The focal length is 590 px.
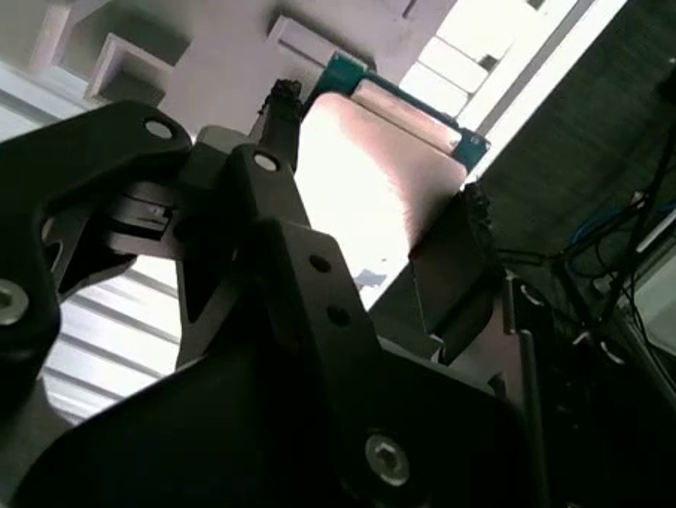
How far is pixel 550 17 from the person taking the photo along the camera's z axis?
306 millimetres

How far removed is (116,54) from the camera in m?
0.280

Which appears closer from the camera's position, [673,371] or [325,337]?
[325,337]

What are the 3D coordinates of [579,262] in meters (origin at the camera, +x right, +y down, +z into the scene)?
(0.559, 0.020, 1.380)

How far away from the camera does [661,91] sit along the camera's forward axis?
1.188m

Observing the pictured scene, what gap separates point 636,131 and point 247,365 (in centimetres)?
135.7

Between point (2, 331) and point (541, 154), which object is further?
point (541, 154)

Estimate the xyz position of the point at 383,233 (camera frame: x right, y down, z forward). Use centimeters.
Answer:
(1.2, -0.6, 15.5)

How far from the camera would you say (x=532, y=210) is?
4.414ft

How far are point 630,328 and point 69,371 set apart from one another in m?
1.185

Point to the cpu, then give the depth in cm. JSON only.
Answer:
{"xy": [372, 176], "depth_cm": 14.5}

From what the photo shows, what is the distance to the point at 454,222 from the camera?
14.7 centimetres

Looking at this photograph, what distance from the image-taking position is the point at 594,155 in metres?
1.270

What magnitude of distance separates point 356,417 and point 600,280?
148.8cm

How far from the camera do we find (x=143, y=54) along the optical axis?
27.1cm

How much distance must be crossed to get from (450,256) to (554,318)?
0.107 ft

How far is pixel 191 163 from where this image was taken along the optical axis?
109 millimetres

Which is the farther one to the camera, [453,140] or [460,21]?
[460,21]
